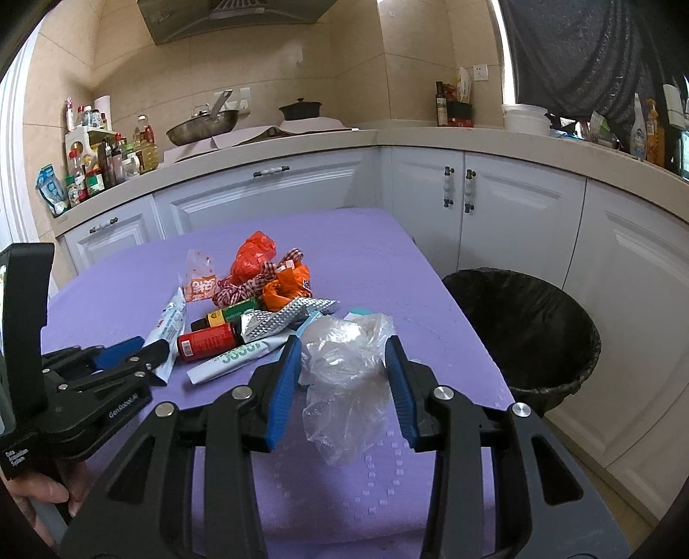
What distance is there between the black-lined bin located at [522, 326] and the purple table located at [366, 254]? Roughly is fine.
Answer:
Approx. 306 mm
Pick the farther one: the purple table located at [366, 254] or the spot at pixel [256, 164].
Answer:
The spot at pixel [256, 164]
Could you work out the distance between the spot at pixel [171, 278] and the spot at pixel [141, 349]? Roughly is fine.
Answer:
Approx. 221 mm
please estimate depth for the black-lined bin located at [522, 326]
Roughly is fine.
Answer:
Approx. 380 mm
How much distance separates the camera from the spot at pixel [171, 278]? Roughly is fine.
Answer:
Approx. 330 mm
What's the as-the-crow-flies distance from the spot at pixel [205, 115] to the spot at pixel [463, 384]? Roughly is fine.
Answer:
Approx. 1043 mm
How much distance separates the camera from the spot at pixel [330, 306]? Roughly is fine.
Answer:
Approx. 226 mm
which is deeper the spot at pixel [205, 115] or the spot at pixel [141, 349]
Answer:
The spot at pixel [205, 115]
